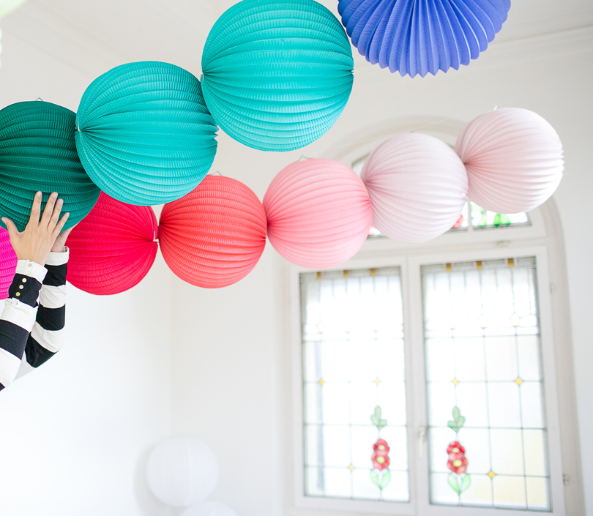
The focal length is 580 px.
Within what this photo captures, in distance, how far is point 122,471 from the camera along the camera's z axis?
10.2 ft

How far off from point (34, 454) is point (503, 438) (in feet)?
7.63

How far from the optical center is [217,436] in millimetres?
3441

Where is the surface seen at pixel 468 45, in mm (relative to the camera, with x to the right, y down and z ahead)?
(419, -520, 1411)

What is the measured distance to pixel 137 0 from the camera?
2717 millimetres

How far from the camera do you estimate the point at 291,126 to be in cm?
135

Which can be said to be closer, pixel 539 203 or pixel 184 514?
pixel 539 203

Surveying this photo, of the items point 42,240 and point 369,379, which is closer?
point 42,240

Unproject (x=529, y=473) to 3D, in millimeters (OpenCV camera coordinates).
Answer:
(1210, 1117, 2992)

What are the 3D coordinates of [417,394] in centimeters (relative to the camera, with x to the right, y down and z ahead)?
(68, 76, 322)

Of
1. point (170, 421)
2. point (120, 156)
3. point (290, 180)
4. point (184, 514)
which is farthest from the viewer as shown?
point (170, 421)

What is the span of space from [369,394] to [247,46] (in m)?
2.47

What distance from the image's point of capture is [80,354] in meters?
2.89

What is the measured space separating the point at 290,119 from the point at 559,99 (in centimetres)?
231

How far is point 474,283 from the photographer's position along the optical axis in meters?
3.23

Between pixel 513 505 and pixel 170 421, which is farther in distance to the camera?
pixel 170 421

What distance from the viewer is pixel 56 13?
8.95 feet

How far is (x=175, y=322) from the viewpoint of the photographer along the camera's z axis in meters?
3.66

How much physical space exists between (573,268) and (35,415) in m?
2.70

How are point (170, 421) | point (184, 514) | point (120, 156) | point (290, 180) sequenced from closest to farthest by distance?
point (120, 156), point (290, 180), point (184, 514), point (170, 421)

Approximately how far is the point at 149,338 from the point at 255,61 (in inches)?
97.2

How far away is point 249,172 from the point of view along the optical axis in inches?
143

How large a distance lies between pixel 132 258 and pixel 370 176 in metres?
0.77
